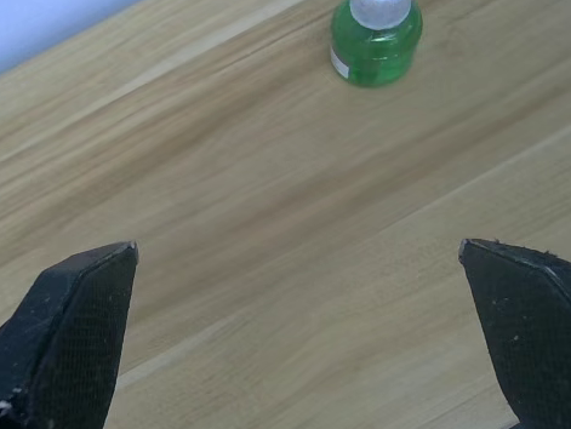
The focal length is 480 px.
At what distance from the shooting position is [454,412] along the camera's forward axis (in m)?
0.208

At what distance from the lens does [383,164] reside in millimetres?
241

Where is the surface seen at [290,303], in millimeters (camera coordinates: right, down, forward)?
(2, 42, 228)

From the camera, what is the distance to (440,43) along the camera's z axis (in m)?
0.258

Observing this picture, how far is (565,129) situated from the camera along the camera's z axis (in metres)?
0.238

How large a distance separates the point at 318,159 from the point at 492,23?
121 millimetres

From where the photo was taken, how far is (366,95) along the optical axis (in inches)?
9.92

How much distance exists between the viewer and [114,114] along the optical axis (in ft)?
0.874

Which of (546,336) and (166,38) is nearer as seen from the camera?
(546,336)

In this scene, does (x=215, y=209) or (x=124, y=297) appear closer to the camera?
(x=124, y=297)

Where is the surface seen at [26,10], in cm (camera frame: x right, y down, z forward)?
(-15.0, -11.8, 26.8)

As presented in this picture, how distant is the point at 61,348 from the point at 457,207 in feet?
0.667

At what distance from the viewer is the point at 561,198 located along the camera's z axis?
22.8cm

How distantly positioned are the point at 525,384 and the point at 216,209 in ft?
0.604

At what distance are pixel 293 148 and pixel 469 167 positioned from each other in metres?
0.087

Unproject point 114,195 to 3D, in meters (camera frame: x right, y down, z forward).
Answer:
(-0.092, -0.010, 0.254)

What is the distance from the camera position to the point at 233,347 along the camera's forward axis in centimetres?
22.5

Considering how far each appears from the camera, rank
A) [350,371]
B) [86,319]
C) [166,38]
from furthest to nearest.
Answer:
[166,38]
[350,371]
[86,319]

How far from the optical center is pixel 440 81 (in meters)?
0.251

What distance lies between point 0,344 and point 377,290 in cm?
18.3

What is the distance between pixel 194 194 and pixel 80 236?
0.066 meters

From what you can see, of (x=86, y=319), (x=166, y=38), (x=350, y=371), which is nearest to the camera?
(x=86, y=319)

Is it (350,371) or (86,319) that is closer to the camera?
(86,319)
